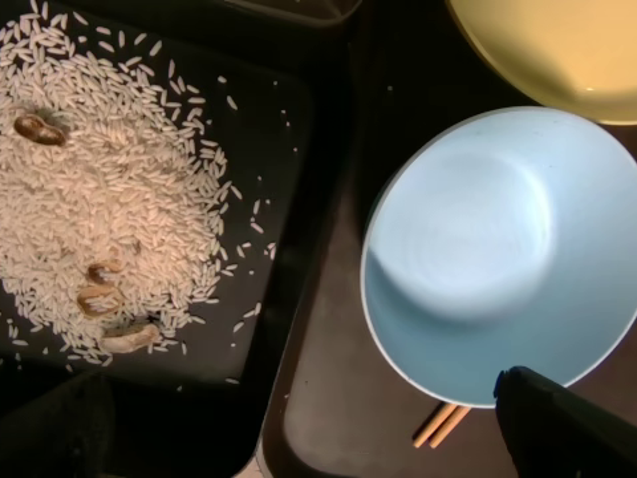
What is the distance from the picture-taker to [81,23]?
17.1cm

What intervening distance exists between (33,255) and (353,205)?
0.14 metres

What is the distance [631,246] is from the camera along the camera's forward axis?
0.18 meters

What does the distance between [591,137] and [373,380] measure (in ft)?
0.48

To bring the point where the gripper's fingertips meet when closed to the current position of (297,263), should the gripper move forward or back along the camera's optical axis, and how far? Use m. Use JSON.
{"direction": "forward", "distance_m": 0.108}

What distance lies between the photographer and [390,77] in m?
0.19

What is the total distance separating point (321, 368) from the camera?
8.62 inches

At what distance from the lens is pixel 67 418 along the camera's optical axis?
3.05 inches

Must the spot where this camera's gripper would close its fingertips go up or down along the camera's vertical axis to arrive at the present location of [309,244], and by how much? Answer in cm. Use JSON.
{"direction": "up", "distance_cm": 3.1}

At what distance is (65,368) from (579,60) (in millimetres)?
282

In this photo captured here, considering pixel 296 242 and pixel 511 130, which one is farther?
pixel 296 242

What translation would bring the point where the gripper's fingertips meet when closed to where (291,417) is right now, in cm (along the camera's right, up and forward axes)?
(-1.0, -5.9, 12.8)

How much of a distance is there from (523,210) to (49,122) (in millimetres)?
219

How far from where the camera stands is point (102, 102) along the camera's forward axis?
0.582 ft

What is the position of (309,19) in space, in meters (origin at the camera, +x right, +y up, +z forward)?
(-0.004, 0.093, 0.182)

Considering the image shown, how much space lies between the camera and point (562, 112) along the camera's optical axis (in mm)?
158

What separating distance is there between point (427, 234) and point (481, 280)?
0.04 metres

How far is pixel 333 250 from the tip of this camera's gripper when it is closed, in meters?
0.12

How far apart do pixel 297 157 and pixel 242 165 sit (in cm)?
2.5

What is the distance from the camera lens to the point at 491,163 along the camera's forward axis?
8.16 inches

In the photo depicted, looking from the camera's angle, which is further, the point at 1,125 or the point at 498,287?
the point at 498,287

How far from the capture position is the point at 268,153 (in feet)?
0.63

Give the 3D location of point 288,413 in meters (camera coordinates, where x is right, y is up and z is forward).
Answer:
(-0.016, -0.091, 0.223)

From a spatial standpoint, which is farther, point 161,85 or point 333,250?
point 333,250

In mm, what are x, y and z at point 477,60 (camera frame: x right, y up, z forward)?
(72, 81, 197)
